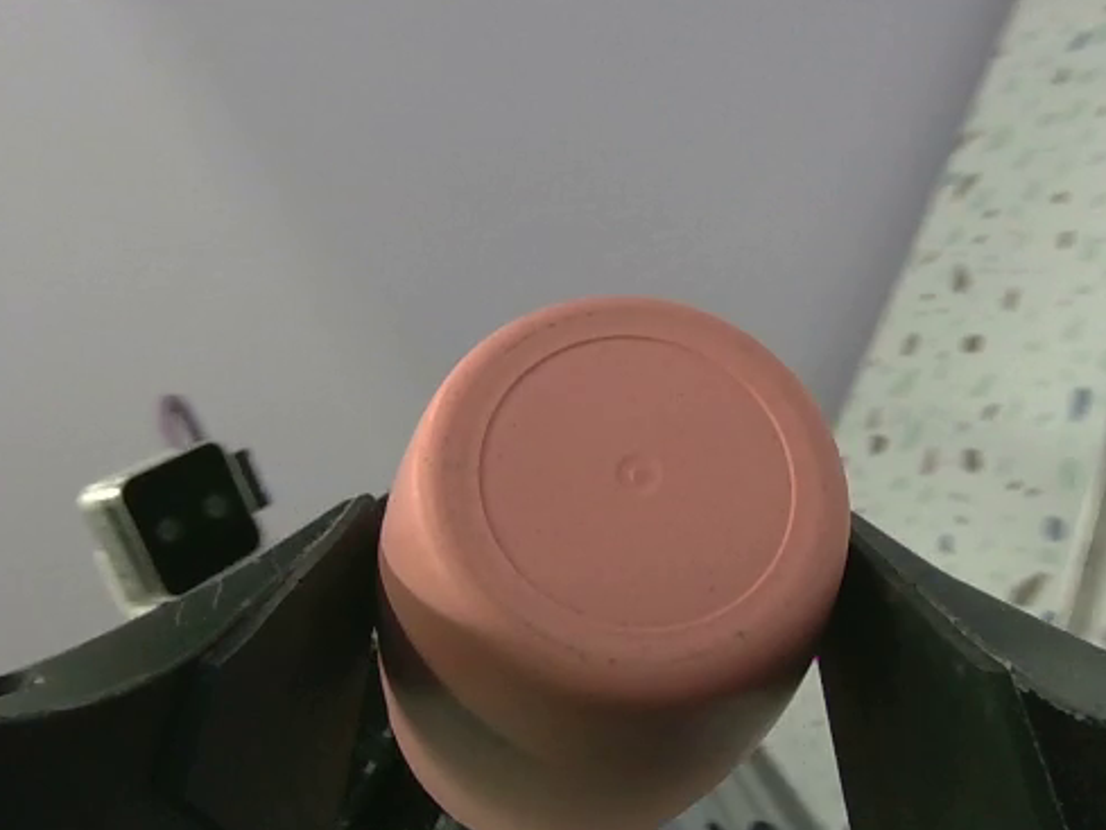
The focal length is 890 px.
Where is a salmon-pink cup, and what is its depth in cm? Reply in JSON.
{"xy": [614, 543], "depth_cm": 10.1}
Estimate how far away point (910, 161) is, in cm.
75.7
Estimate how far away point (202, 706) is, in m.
0.080
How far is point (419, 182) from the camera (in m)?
0.690
